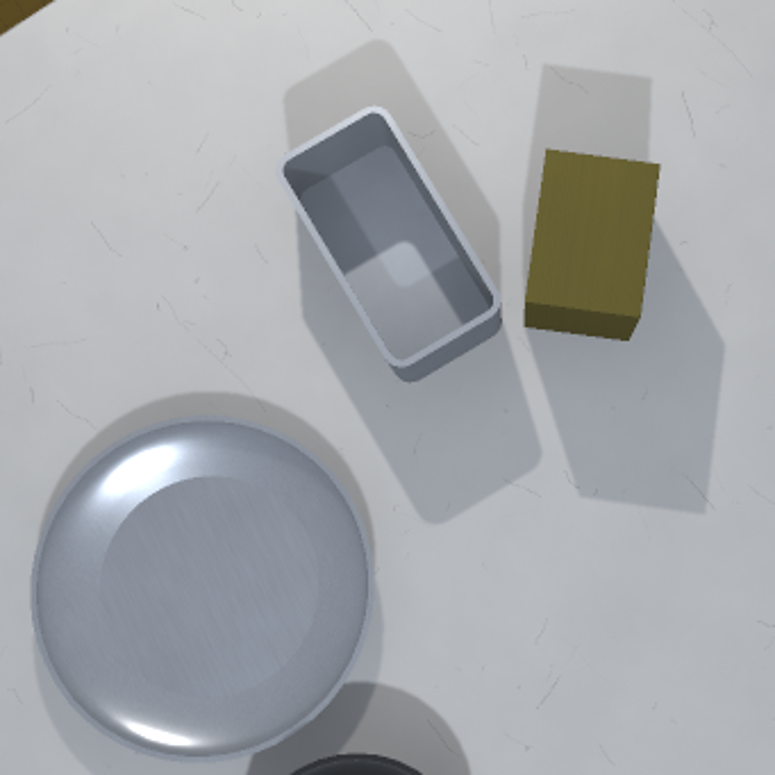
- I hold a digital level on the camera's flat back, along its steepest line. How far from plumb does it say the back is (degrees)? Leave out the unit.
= 81
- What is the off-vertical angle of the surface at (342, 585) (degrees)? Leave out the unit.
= 68
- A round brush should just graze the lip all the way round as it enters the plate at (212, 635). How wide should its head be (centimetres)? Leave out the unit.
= 17.2
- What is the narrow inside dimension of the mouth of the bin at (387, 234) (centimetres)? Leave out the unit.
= 5.9
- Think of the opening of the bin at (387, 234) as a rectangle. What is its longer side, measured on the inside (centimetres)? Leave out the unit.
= 11.9
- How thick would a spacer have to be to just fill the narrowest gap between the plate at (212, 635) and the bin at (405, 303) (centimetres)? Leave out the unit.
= 6.0
